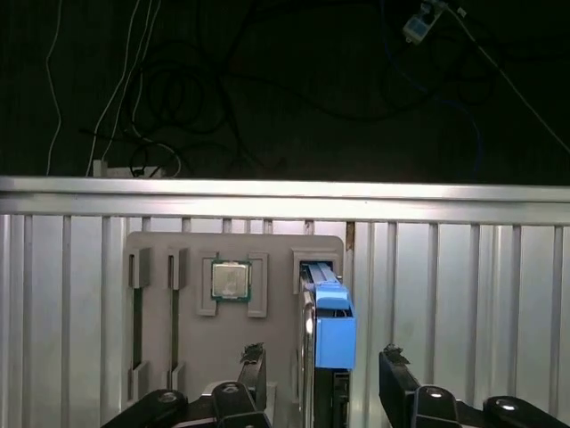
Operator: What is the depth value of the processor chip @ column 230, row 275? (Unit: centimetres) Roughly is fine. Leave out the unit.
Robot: 32
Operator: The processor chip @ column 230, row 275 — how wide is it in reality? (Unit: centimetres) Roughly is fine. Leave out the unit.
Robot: 3
